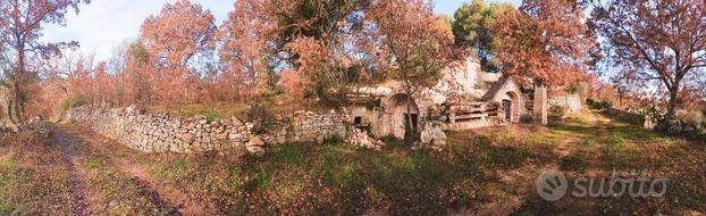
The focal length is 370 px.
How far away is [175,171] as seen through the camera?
12.0 meters

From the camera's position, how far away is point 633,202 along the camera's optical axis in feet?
29.9

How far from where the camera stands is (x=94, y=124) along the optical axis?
25797 mm

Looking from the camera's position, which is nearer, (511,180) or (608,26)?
(511,180)

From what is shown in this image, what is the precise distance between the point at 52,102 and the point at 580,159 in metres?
41.9

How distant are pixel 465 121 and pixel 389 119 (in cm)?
520

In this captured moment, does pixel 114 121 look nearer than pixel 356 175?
No

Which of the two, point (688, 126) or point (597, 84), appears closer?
point (688, 126)

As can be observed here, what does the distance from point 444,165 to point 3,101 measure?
114 ft

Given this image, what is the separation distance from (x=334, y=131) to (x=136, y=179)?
7.90 meters

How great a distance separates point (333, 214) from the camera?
9.05 meters

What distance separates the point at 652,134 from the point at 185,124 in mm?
20326

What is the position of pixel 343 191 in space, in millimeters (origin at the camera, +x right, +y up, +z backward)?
(-270, -2331, -10328)

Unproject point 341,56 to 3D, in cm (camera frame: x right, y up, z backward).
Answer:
(-62, 268, -1920)

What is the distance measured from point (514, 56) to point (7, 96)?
1386 inches

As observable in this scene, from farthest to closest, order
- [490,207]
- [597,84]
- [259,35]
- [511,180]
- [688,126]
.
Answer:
[597,84] → [259,35] → [688,126] → [511,180] → [490,207]

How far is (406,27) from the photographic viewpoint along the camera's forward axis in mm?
14703

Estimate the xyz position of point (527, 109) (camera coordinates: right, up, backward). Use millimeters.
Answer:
(12551, -123, -26625)

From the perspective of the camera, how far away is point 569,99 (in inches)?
1329

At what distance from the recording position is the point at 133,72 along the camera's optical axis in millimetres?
27109

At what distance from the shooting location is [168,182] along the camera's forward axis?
11.1m

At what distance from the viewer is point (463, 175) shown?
11672 mm

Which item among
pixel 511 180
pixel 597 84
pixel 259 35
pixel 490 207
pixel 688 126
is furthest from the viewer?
pixel 597 84
